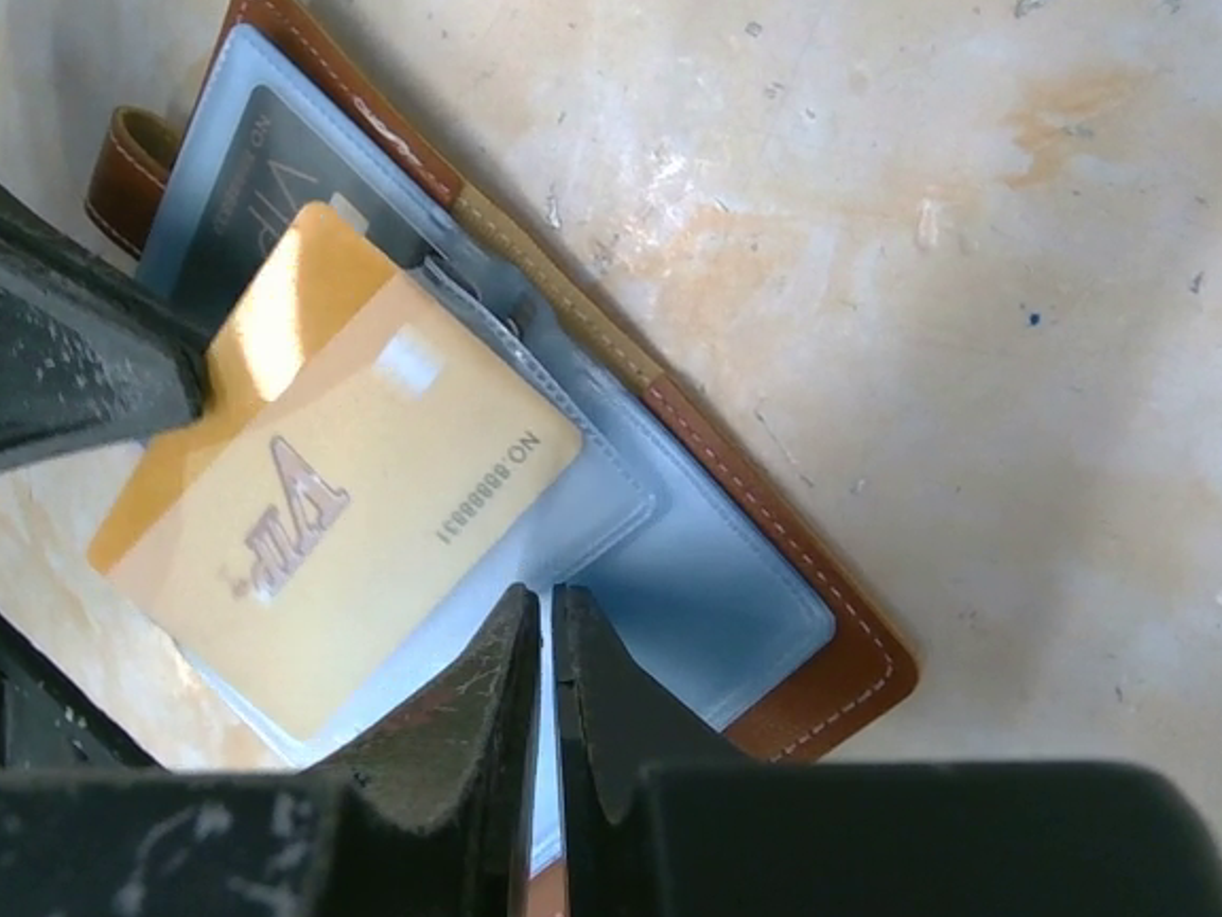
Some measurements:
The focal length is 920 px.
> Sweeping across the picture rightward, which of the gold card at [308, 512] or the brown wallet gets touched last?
The brown wallet
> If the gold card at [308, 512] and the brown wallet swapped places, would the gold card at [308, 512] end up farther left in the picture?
No
